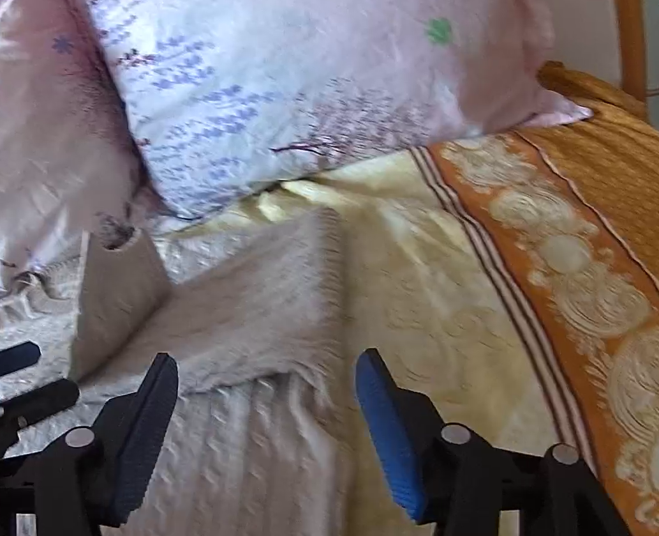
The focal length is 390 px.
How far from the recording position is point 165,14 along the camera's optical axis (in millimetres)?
252

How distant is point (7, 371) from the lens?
191 mm

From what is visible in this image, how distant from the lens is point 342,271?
10.50 inches

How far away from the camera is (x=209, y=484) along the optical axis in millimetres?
165

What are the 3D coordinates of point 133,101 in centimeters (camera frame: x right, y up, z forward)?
(-17.7, 15.5, 30.8)

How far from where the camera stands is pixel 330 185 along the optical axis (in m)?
0.356

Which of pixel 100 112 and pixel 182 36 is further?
pixel 100 112

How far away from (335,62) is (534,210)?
18.3cm

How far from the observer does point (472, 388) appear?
17.8cm

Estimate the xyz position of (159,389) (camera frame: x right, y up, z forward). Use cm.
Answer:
(-4.3, -3.2, 9.1)

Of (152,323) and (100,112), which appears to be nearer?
(152,323)

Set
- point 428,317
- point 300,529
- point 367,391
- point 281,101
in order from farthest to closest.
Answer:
1. point 281,101
2. point 428,317
3. point 300,529
4. point 367,391

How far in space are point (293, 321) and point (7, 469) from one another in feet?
0.560

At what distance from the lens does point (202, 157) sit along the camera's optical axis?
13.26 inches

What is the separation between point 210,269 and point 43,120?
0.763ft

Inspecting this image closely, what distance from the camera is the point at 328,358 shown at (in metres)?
0.190

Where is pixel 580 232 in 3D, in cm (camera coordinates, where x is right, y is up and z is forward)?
(17.4, 2.2, 22.9)

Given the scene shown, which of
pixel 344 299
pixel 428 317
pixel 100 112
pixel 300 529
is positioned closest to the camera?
pixel 300 529

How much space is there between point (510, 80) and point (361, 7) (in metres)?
0.166

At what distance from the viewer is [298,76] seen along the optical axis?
27.9 cm

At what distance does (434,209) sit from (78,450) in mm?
263

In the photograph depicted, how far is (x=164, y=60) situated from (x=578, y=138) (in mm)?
377

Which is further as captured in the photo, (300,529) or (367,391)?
(300,529)
